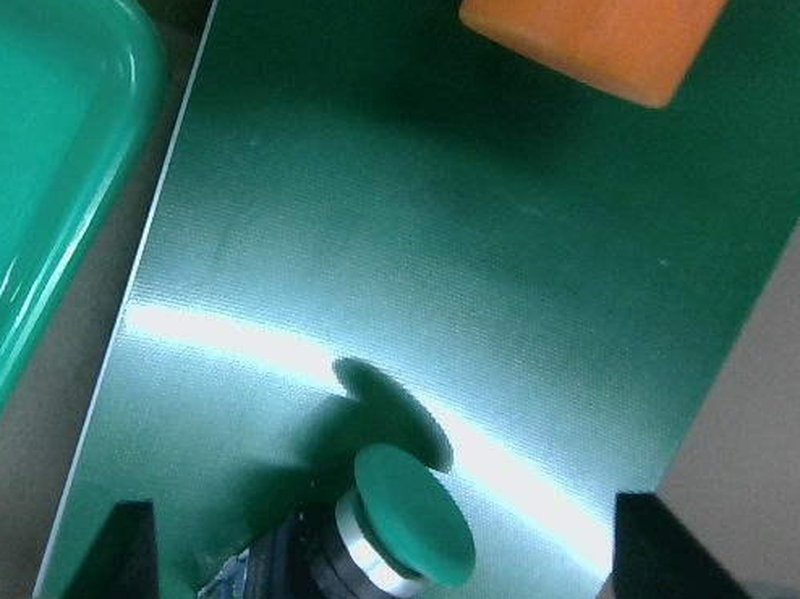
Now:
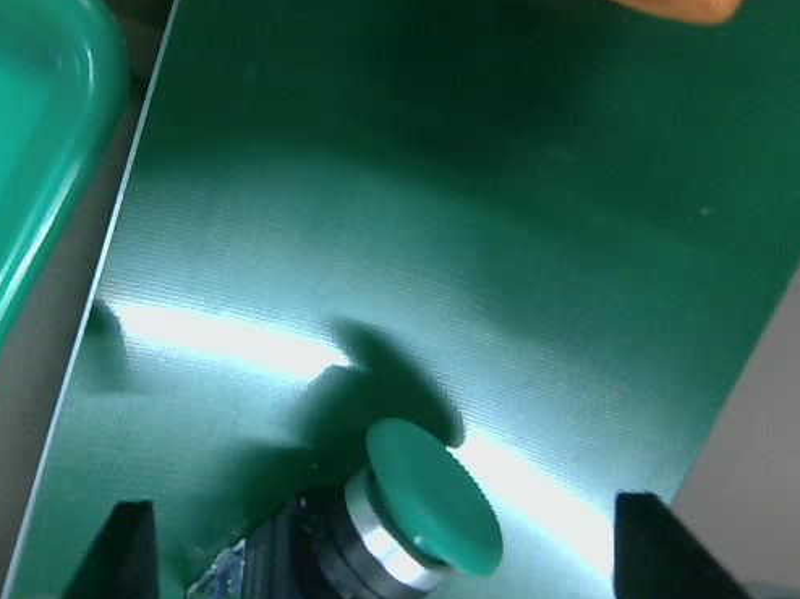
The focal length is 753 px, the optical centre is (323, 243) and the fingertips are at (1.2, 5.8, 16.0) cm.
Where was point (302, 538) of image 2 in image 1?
[297, 548]
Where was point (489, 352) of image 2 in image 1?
[473, 381]
